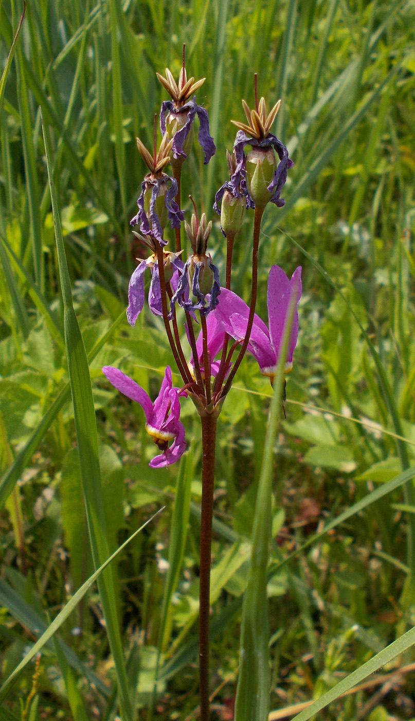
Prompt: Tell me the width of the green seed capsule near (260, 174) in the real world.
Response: Somewhere near 0.5 centimeters.

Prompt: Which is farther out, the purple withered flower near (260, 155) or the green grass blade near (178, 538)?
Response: I'd go with the green grass blade.

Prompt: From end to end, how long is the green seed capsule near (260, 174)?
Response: Somewhere around 1.2 centimeters.

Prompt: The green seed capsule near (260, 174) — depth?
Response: It's 16.9 centimeters away.

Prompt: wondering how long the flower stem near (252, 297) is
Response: My estimate is 4.1 centimeters.

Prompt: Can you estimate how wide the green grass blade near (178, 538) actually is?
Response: It's about 0.4 centimeters across.

